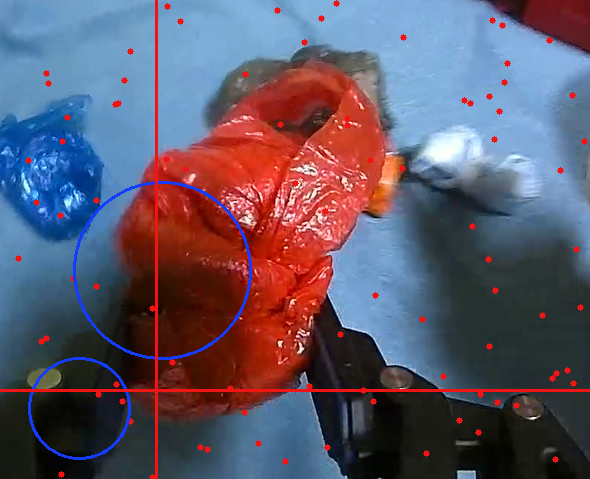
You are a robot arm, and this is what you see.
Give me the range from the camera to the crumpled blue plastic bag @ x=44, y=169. 10.1 in
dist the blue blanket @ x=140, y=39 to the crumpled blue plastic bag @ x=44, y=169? 8.2 in
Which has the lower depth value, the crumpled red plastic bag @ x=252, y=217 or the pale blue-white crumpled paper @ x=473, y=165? the crumpled red plastic bag
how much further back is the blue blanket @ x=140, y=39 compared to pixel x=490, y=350 6.7 in
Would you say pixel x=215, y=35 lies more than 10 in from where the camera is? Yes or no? yes
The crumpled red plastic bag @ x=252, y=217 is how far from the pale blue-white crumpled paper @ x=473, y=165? 8.3 in
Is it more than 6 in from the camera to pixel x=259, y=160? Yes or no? no
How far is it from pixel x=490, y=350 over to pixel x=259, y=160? 7.2 in
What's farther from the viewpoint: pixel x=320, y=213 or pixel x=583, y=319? pixel x=583, y=319
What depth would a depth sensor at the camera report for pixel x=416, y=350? 9.0 in
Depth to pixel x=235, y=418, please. 8.4 in
